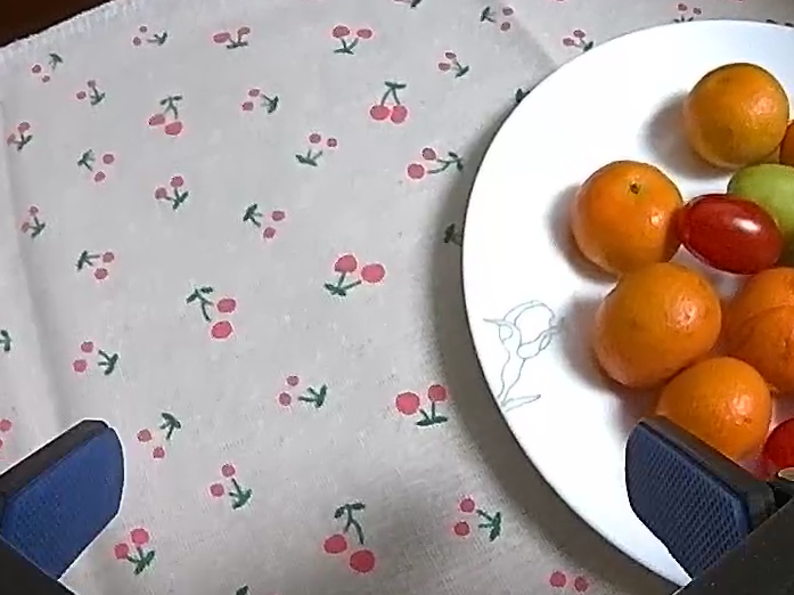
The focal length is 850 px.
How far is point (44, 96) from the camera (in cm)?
30.2
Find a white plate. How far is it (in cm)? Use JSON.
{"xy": [612, 103], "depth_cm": 26.8}
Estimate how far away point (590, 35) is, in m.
0.303
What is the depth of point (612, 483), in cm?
19.6
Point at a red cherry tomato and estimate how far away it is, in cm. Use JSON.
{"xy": [726, 231], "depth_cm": 21.3}
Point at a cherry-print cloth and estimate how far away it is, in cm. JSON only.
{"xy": [181, 216], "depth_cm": 26.8}
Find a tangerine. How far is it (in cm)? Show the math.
Location: (662, 314)
Edge pixels: (597, 360), (710, 283)
Apparent size = √((710 − 597)² + (360 − 283)²) = 137 px
Actual size ≈ 3.5 cm
Depth = focal length × actual size / apparent size = 850 × 3.5 / 137 = 21.7 cm
